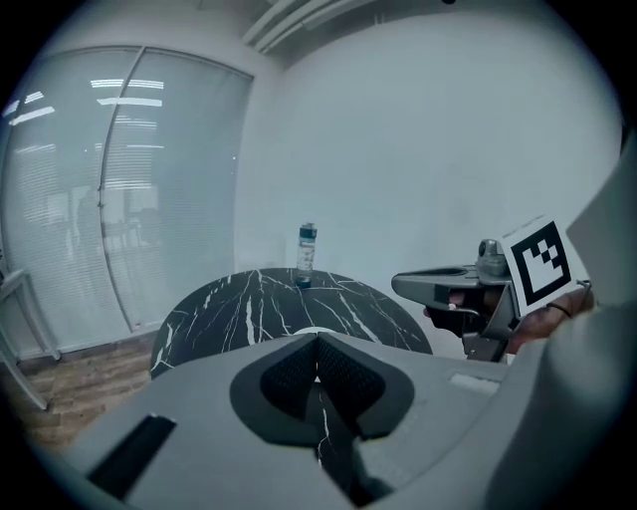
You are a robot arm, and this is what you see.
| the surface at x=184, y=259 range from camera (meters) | 1.03 |
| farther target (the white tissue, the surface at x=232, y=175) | not in this picture |
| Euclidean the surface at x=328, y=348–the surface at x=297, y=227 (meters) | 1.06 |
